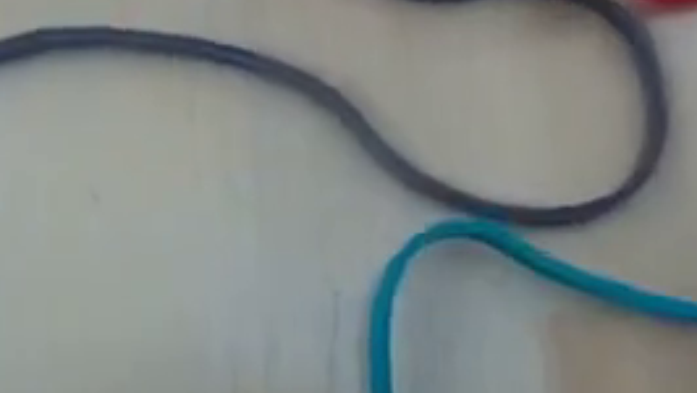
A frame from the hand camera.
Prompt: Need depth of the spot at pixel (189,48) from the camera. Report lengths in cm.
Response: 12.2 cm

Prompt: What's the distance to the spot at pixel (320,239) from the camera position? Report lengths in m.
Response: 0.115 m

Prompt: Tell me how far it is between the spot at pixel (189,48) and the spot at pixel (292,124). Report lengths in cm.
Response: 1.8 cm

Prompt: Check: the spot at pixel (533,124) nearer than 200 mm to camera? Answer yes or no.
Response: yes

